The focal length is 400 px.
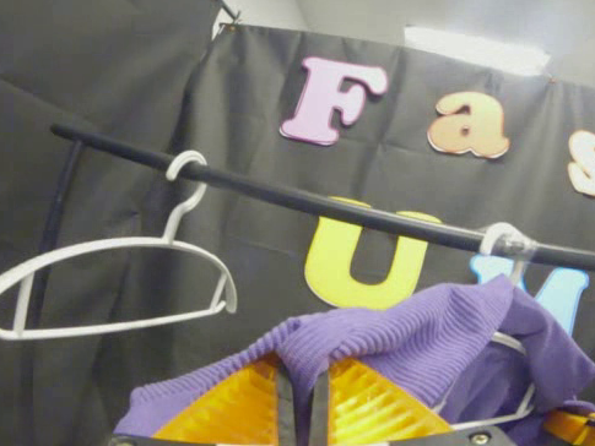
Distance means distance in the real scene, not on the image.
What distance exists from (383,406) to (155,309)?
3.177ft

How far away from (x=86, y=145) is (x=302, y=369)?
417 millimetres

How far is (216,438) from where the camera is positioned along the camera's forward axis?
0.280 feet

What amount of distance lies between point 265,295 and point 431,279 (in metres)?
0.402

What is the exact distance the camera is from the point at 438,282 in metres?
0.900

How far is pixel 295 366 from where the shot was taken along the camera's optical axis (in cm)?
13.1

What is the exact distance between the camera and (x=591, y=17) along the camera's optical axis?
5.674 ft

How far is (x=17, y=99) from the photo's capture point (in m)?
0.669

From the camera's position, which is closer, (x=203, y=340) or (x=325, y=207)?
(x=325, y=207)

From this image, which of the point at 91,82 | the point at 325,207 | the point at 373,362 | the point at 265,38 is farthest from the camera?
the point at 265,38

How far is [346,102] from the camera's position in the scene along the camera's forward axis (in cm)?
110.5

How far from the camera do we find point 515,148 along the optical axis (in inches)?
38.67

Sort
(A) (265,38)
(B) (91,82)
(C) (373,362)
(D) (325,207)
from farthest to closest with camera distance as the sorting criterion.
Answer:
(A) (265,38) → (B) (91,82) → (D) (325,207) → (C) (373,362)

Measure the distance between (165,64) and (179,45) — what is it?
0.112m

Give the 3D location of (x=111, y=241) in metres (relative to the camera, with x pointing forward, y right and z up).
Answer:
(0.290, -0.148, -0.023)

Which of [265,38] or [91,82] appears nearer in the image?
[91,82]

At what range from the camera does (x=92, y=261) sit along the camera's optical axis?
91.8 centimetres

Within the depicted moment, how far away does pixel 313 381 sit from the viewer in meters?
0.123

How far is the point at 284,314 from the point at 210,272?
8.60 inches

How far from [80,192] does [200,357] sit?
0.557 metres

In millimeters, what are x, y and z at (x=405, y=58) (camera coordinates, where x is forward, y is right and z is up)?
(1131, 359, 594)

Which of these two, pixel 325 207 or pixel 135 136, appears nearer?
pixel 325 207

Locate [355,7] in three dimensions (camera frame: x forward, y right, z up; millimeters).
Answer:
(2665, 483, 1929)
